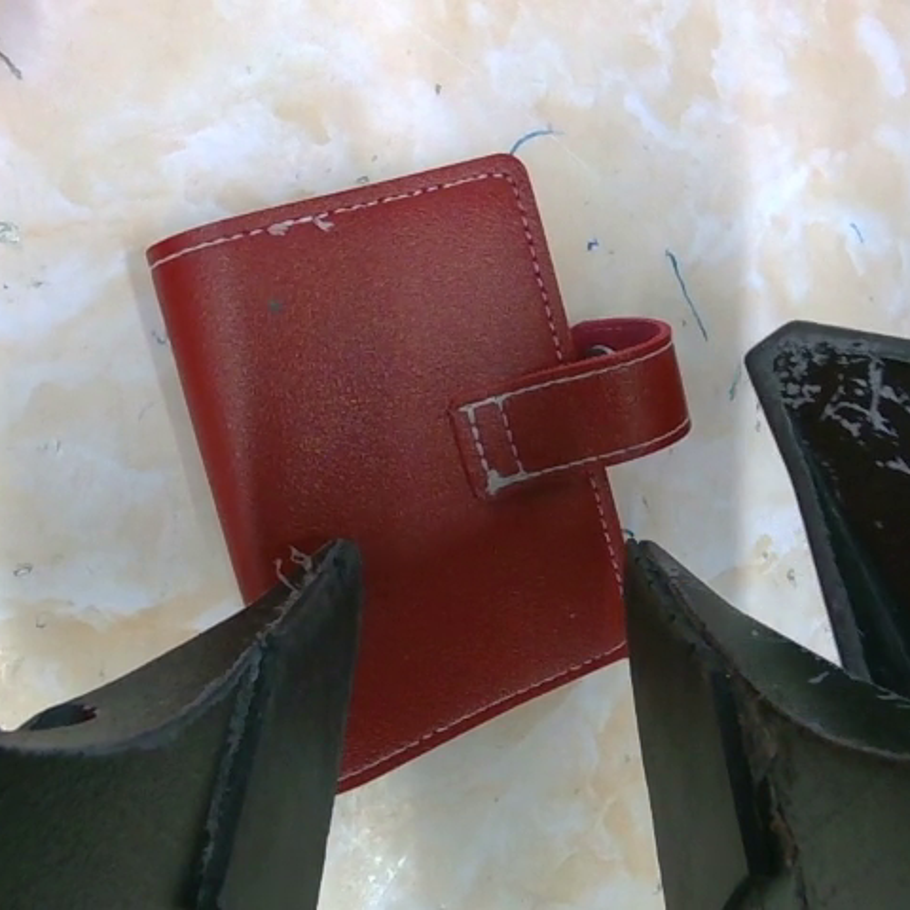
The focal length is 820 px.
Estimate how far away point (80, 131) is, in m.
0.150
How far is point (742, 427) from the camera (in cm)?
21.3
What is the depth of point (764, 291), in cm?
21.9
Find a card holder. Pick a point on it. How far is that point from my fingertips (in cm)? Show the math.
Where the fingertips would meet: pixel (489, 561), depth: about 14.9 cm
Card holder: pixel (372, 382), depth: about 14.9 cm
Forward = object depth - fingertip depth = 14.9 - 14.9 = 0.0 cm
Right of the fingertips: about -2.1 cm
Down from the fingertips: about -3.3 cm
Distance = sqrt(forward^2 + right^2 + down^2) = sqrt(0.0^2 + (-2.1)^2 + (-3.3)^2) = 3.9 cm
